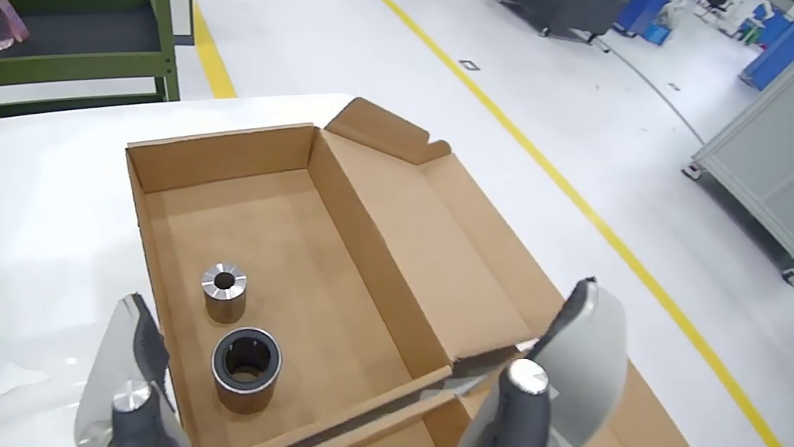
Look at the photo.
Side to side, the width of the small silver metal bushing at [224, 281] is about 3.5 cm.
